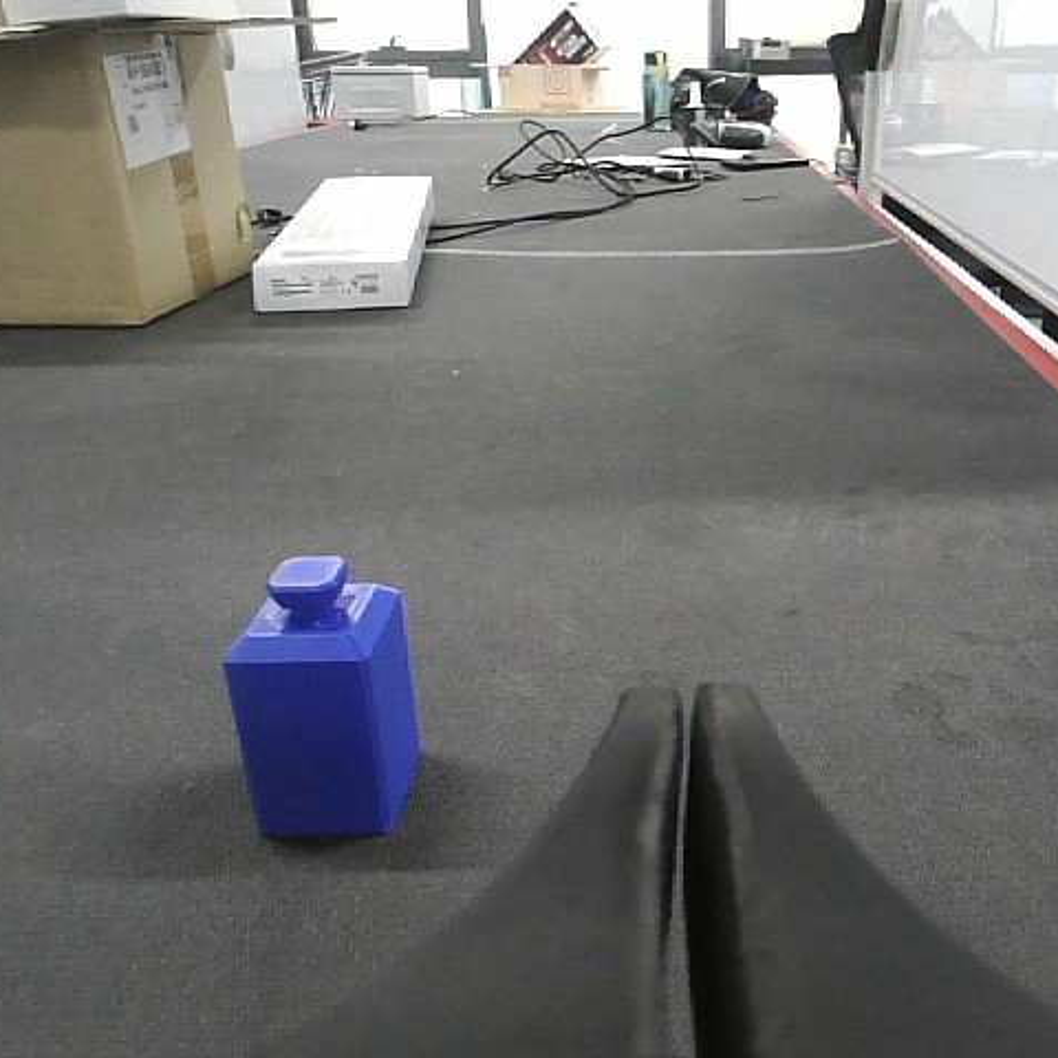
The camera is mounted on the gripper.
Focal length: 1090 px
The real-world width of the blue plastic box at (320, 677) is close to 6.0 cm.
The span of the blue plastic box at (320, 677) along its longest direction is 9.3 cm.
From where the picture was taken, the large cardboard box at (113, 186) is about 92.5 cm away.
Checking the long white carton at (349, 252) against the blue plastic box at (320, 677), the one with less depth is the blue plastic box.
